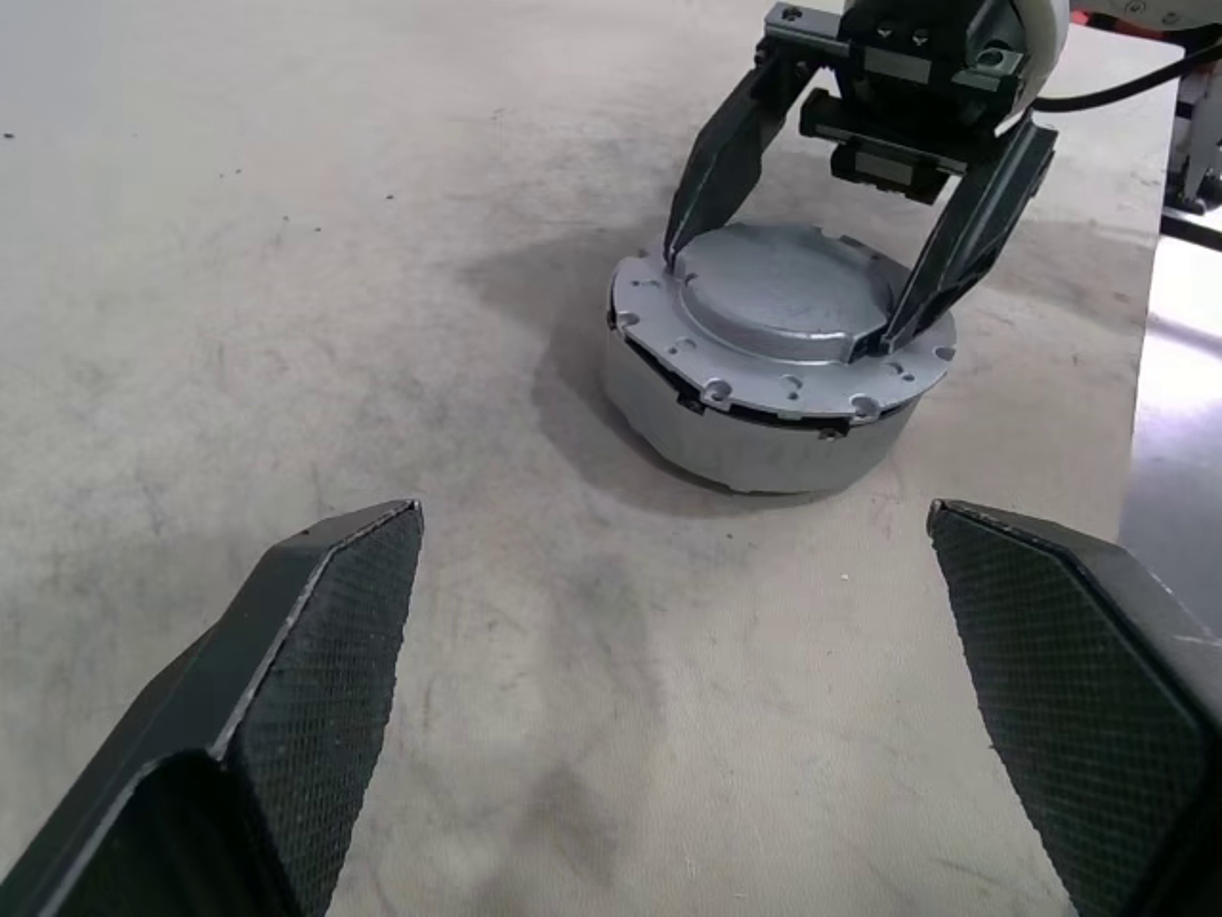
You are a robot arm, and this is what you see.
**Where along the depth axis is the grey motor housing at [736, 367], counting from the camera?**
The grey motor housing at [736, 367] sits about 192 millimetres away.

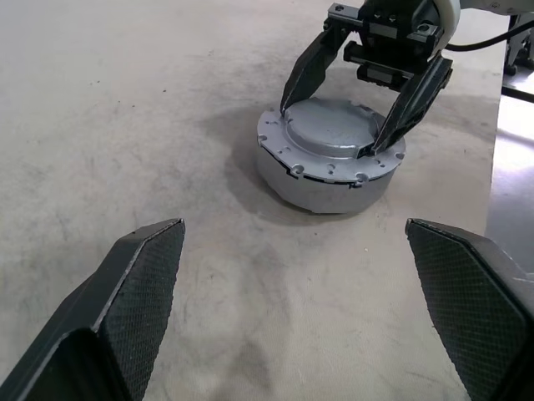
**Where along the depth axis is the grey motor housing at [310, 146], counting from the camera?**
The grey motor housing at [310, 146] sits about 188 millimetres away.

